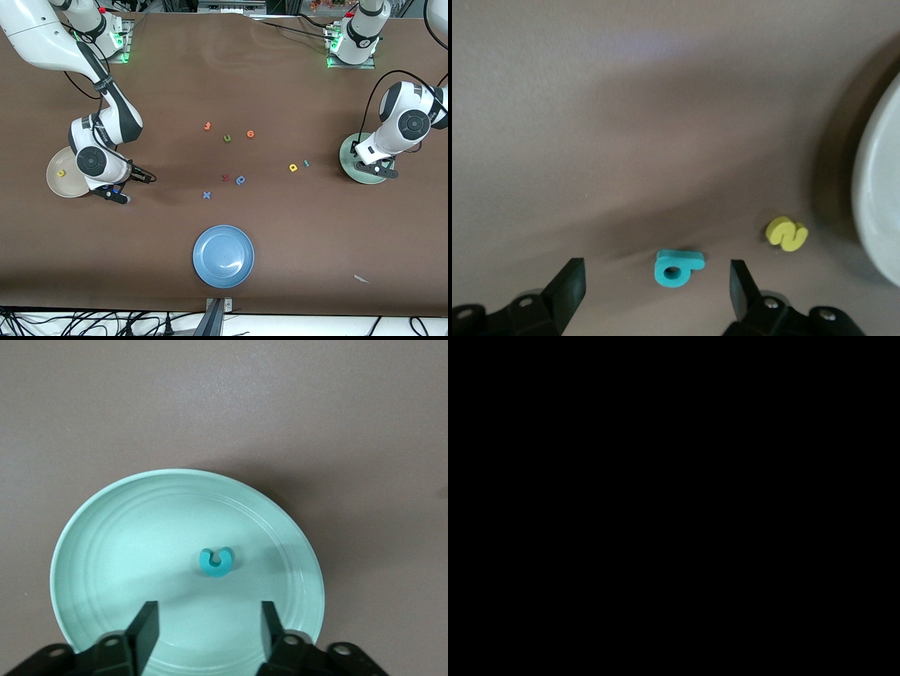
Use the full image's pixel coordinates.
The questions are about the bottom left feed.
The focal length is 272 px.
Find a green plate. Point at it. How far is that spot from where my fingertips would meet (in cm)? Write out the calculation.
Where the fingertips would meet: pixel (209, 613), depth ≈ 16.4 cm
Green plate: pixel (84, 529), depth ≈ 19.3 cm
Ahead = object depth - fingertip depth = 19.3 - 16.4 = 2.9 cm
Right of the fingertips ≈ -9.1 cm
Down from the fingertips ≈ -4.9 cm
Straight-line distance = sqrt(ahead^2 + right^2 + down^2) = sqrt(2.9^2 + (-9.1)^2 + (-4.9)^2) = 10.7 cm
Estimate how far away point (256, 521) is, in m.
0.191
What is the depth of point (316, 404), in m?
0.178
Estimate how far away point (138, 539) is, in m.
0.205
